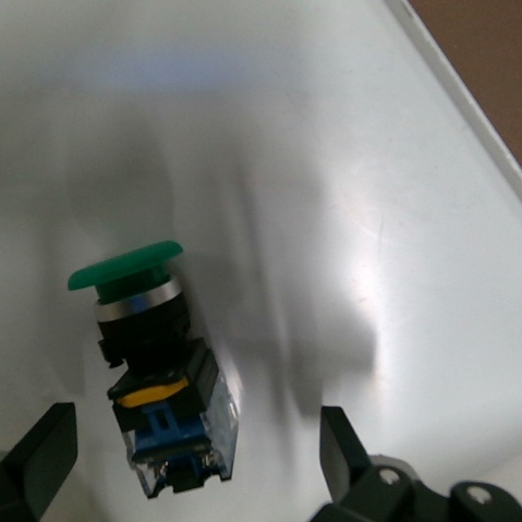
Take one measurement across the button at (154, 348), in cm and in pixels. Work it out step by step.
True size ≈ 7.9 cm
Endpoints: (123, 255), (200, 487)
Apparent size = √((200 - 123)² + (487 - 255)²) = 244 px
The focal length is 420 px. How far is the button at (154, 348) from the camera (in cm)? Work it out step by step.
Distance from the camera = focal length × true size / apparent size = 420 × 7.9 / 244 = 13.6 cm
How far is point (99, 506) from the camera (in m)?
0.182
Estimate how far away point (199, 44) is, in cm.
14.8
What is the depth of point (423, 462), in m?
0.164
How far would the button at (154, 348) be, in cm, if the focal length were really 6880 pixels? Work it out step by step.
Distance from the camera = focal length × true size / apparent size = 6880 × 7.9 / 244 = 222.8 cm
